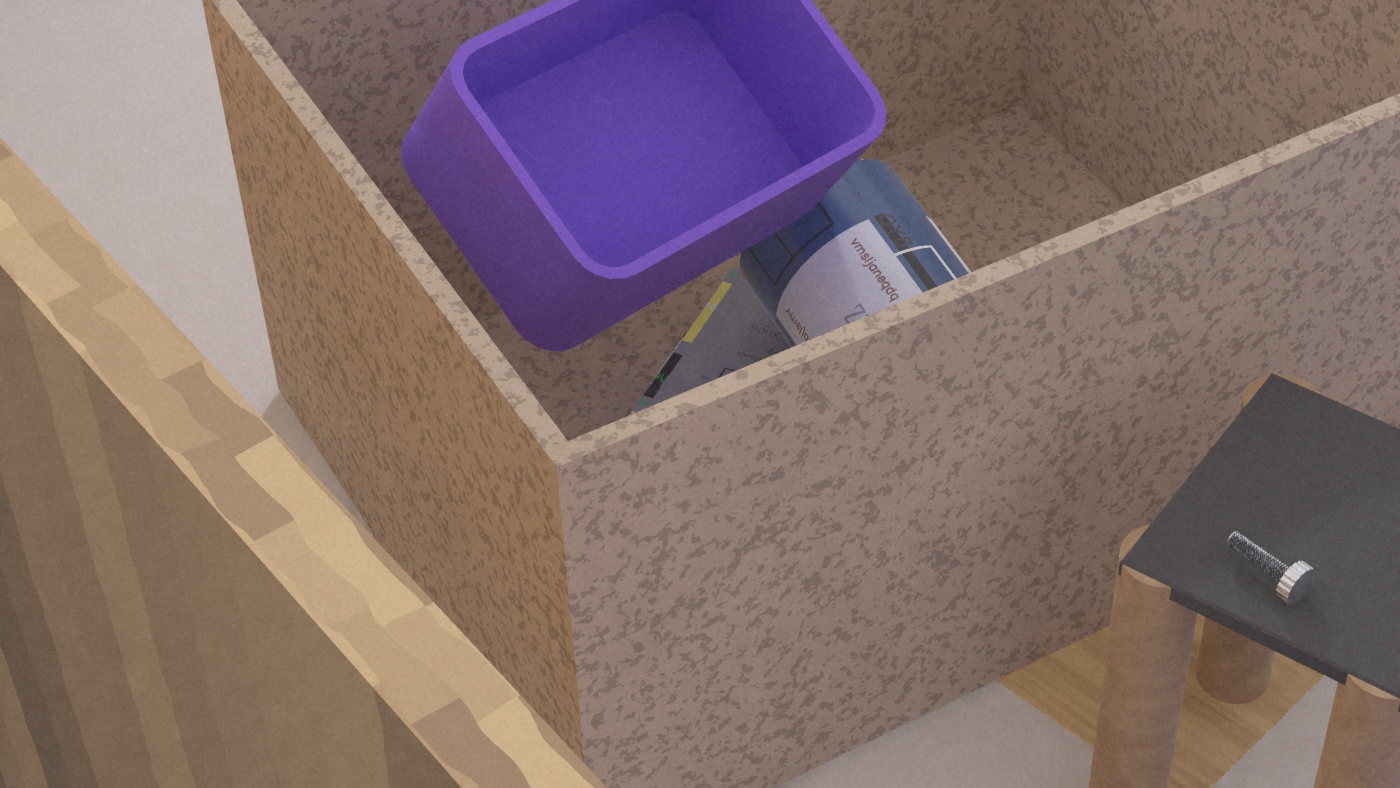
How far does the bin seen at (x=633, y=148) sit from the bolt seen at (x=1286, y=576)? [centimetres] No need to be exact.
33
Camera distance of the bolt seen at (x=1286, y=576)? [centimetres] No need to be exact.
85
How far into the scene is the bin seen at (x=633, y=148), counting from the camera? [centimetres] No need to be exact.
103
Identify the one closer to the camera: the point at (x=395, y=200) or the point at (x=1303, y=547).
point at (x=1303, y=547)
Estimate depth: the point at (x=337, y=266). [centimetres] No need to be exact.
97
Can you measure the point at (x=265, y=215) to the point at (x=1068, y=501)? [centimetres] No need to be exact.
34
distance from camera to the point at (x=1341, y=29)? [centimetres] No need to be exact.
103
